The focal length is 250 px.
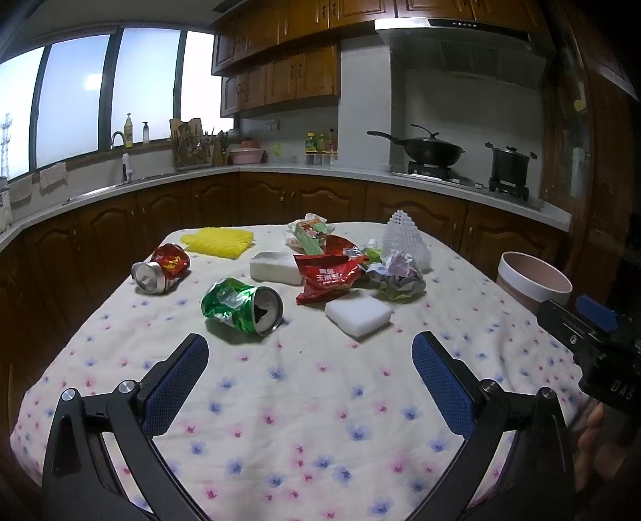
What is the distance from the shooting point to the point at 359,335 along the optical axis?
0.25 m

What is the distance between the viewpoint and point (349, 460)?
13.4cm

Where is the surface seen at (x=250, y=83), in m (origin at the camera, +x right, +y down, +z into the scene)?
(-0.460, -1.425, 1.529)

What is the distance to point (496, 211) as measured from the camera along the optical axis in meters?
0.74

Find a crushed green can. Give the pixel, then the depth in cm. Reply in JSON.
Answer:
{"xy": [240, 305], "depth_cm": 24.5}

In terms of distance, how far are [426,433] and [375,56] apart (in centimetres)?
160.2

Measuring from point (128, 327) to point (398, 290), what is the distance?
0.36 meters

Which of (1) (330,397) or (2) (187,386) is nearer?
(2) (187,386)

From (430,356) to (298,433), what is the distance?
5.01 inches

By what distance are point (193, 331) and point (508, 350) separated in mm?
379

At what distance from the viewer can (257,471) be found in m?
0.12

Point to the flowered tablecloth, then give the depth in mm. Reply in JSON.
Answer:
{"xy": [313, 401], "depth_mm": 185}

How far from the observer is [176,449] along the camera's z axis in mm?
128

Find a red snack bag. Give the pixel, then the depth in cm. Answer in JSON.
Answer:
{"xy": [327, 281], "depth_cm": 29.2}

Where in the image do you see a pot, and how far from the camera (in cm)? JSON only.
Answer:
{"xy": [509, 166], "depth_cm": 80.3}

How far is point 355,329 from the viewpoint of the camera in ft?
0.83

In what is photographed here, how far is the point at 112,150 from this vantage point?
1.16 metres

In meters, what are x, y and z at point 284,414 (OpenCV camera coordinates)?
(-0.019, 0.121, 0.173)

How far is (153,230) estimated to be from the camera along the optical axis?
115.4 centimetres

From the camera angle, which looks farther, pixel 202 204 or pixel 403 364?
pixel 202 204

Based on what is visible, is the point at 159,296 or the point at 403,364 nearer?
the point at 403,364

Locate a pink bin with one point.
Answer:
(533, 283)

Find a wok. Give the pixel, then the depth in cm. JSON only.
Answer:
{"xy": [431, 150], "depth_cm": 100.6}
